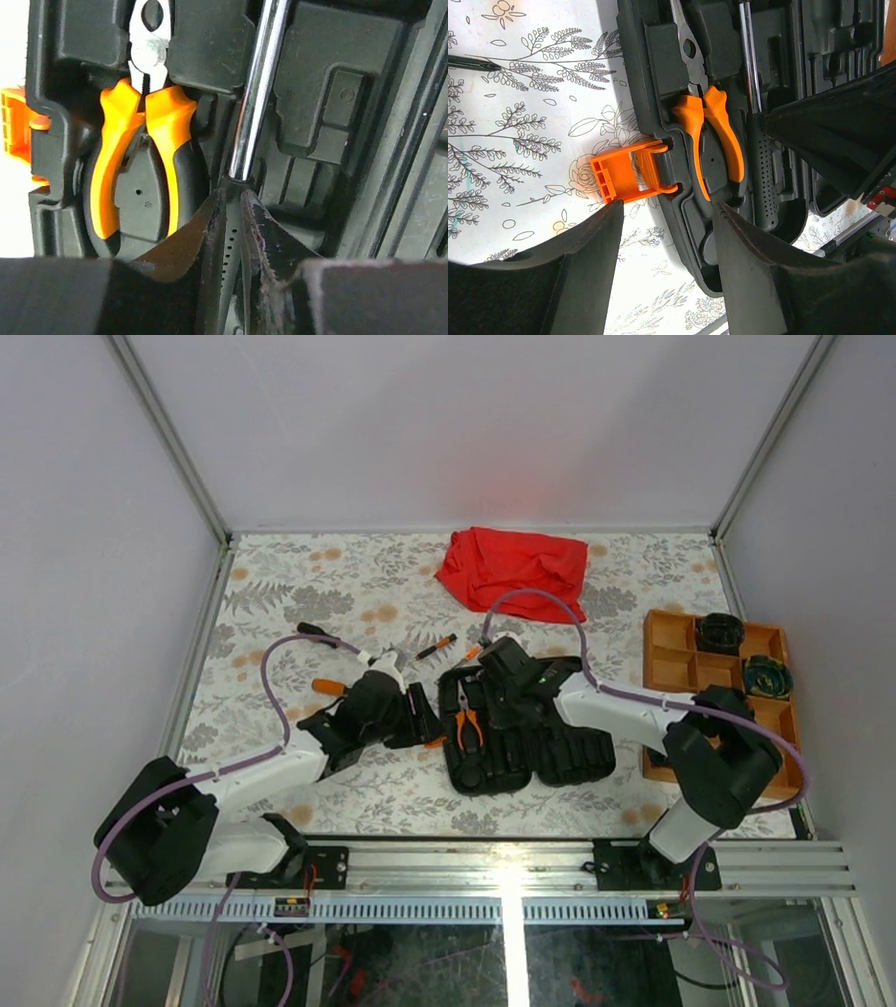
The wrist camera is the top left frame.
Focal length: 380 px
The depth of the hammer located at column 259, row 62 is 12.6 cm.
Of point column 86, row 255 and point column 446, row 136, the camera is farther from point column 86, row 255.
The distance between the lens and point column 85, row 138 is 15.7 cm.
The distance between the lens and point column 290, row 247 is 8.8 cm.
